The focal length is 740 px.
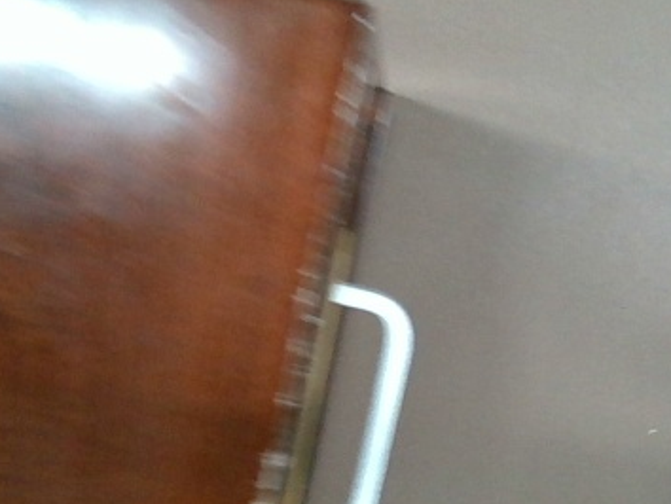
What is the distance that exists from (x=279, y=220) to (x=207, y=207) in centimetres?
2.2

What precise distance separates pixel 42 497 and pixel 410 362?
9.55 inches

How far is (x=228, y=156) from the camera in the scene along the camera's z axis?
0.731ft

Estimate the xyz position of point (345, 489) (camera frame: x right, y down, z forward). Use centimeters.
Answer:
(0.7, 14.7, 44.7)

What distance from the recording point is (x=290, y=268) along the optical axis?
224 millimetres

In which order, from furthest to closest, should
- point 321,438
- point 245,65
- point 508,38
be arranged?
point 321,438 → point 508,38 → point 245,65

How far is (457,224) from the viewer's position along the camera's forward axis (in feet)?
1.41

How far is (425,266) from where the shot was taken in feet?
1.42

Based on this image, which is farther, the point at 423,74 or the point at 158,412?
the point at 423,74

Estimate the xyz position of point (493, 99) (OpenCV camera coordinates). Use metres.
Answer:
(0.090, -0.087, 0.421)

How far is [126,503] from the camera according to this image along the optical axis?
0.24 m

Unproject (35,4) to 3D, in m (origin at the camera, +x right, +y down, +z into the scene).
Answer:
(-0.089, -0.073, 0.225)

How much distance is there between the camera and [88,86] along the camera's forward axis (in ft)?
0.74

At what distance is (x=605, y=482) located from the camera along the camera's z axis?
0.43 metres

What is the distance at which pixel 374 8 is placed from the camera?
0.42 meters

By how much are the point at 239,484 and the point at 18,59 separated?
0.15 meters

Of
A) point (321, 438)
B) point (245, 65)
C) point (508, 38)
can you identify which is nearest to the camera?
point (245, 65)

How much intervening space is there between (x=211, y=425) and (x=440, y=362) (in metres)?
0.23

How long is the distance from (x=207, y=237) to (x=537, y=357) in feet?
0.87

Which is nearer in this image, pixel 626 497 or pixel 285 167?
pixel 285 167

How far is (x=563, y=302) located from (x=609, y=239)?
4.4 centimetres

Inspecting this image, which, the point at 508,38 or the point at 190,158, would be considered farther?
the point at 508,38

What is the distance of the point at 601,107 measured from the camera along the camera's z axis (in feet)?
1.36
